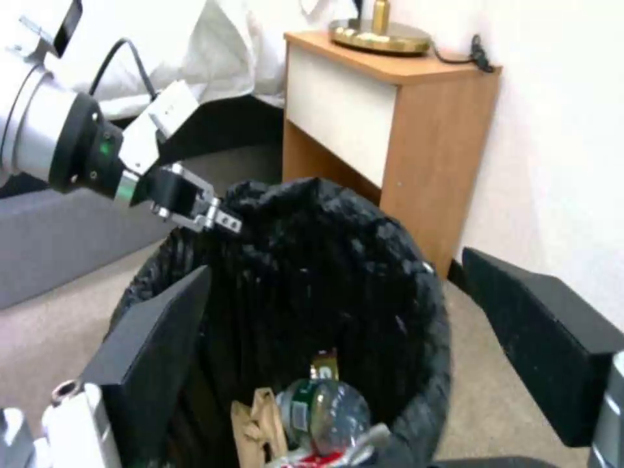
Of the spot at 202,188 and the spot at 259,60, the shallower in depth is the spot at 202,188.
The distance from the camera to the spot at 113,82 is 64.1cm.
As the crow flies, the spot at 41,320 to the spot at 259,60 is 67.1cm.
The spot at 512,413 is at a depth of 62.5cm.
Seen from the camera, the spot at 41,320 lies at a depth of 70.1cm.
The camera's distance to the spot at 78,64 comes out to 59.9cm.
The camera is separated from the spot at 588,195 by 60.6cm.
